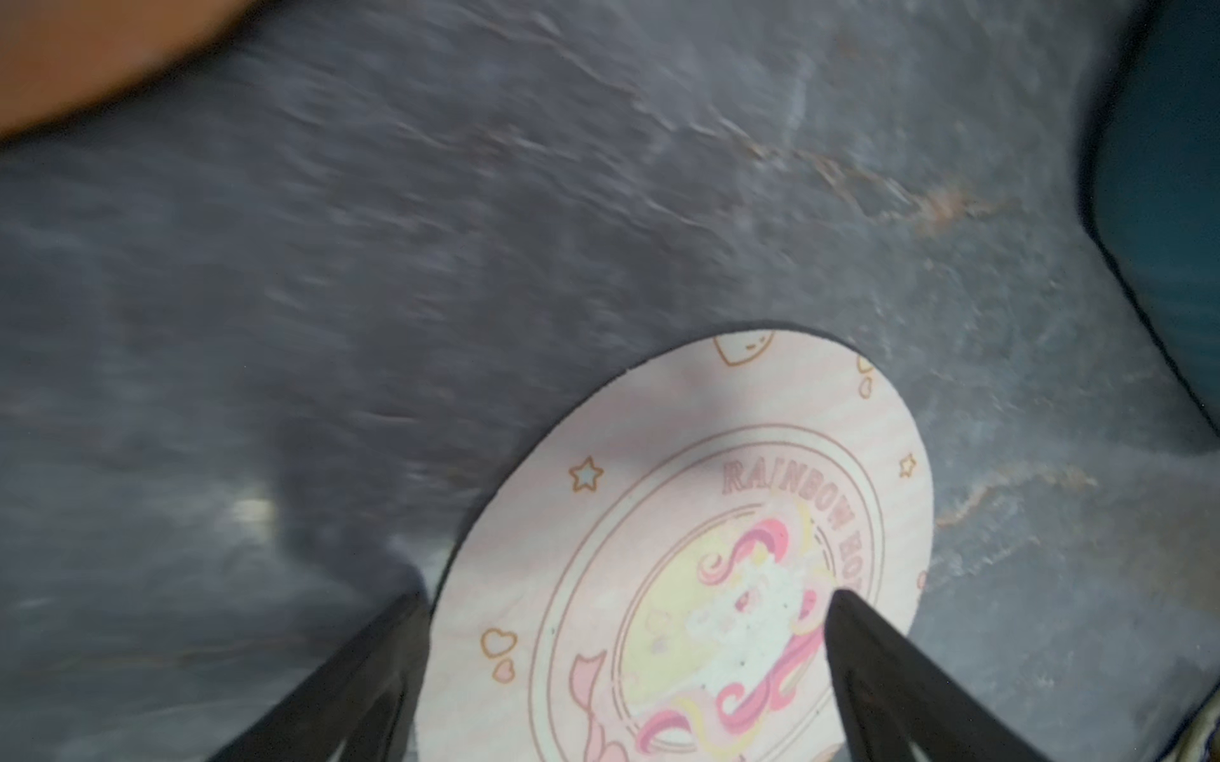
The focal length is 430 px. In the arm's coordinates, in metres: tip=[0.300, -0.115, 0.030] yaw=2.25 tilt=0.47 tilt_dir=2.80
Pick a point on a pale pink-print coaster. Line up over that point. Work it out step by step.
Pale pink-print coaster: pixel (726, 490)
Going straight down, the gripper lands at: (584, 567)
Gap right in the image ~ 0.043 m
Gap up in the image ~ 0.012 m
Image right, in the arm's axes = (cos(yaw), sin(yaw)) = (cos(2.25), sin(2.25)) = (-0.628, 0.778)
Image up, in the arm's axes = (-sin(yaw), cos(yaw)) = (-0.778, -0.628)
Move = gap right * image right + gap up * image up = 0.043 * (-0.628, 0.778) + 0.012 * (-0.778, -0.628) = (-0.036, 0.026) m
Target = tip + move = (0.300, -0.115) + (-0.036, 0.026) = (0.264, -0.089) m
Distance to move = sqrt((-0.036)**2 + 0.026**2) = 0.044 m
Lined up before moving (within 0.02 m)? 0.044 >= 0.02, so no
